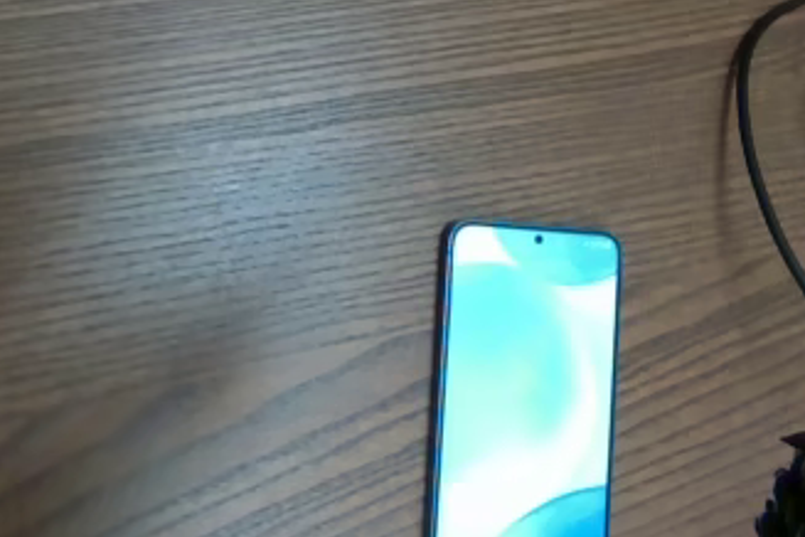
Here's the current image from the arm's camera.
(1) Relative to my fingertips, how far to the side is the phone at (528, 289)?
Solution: right: 74 mm
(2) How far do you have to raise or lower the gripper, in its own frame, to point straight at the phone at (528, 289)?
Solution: down: 89 mm
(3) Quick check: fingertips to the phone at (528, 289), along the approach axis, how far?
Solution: 195 mm
